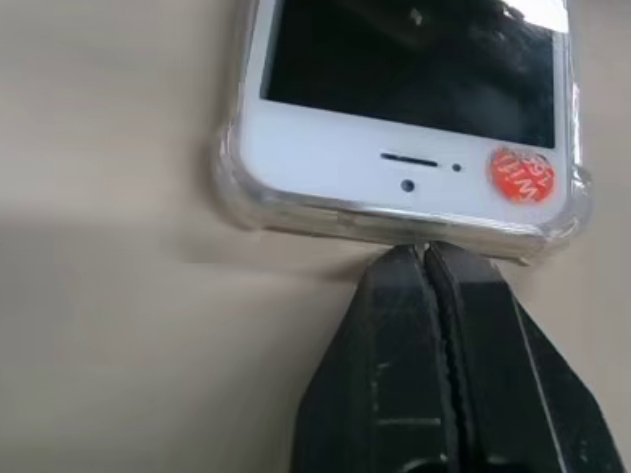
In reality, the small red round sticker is 1 centimetre wide.
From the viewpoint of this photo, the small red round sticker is 11 centimetres away.
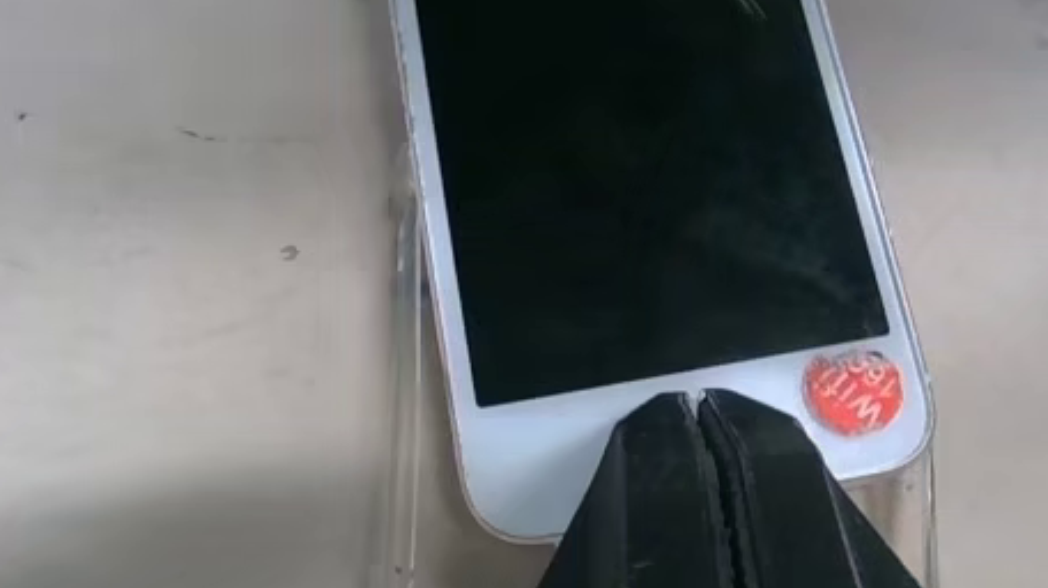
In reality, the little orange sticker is 1 centimetre wide.
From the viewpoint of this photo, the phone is 11 centimetres away.
